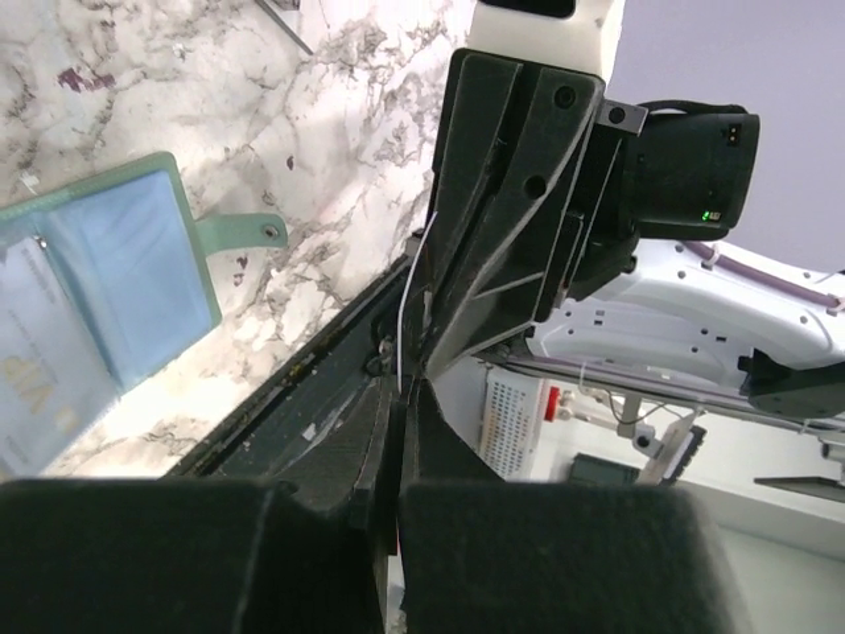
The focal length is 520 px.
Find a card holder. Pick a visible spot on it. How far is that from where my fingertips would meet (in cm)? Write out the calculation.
Where the fingertips would meet: pixel (403, 389), depth ≈ 14.9 cm
Card holder: pixel (119, 278), depth ≈ 24.2 cm
Ahead = object depth − fingertip depth = 24.2 − 14.9 = 9.3 cm
Right of the fingertips ≈ -13.8 cm
Down from the fingertips ≈ -4.0 cm
Distance = √(ahead² + right² + down²) = √(9.3² + (-13.8)² + (-4.0)²) = 17.1 cm
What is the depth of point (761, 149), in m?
0.65
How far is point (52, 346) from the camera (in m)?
0.21
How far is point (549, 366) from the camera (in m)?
0.88
